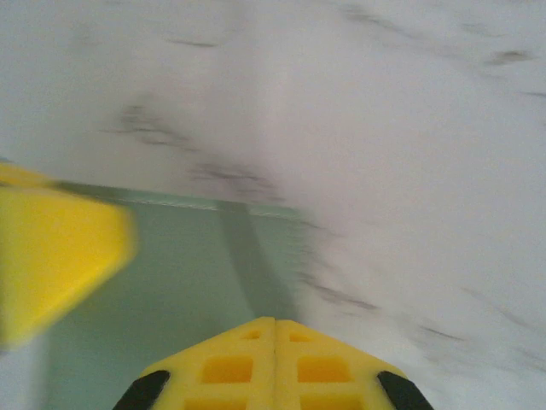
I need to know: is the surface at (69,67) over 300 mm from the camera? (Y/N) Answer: N.
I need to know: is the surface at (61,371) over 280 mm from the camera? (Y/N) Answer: N.
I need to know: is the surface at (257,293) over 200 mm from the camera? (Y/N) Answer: N.
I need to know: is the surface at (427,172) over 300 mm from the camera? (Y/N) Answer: N.
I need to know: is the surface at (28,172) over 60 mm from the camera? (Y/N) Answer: Y.
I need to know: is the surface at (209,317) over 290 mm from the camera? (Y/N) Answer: N.
